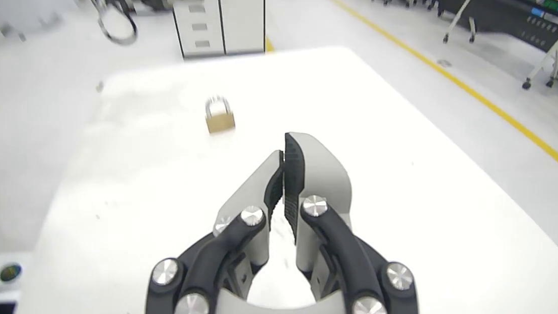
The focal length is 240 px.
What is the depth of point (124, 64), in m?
2.279
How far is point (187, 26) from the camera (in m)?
2.003
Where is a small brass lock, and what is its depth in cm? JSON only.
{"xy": [219, 116], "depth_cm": 38.9}
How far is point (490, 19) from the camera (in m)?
2.487
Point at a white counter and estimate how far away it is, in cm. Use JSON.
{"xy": [400, 223], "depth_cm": 28.2}
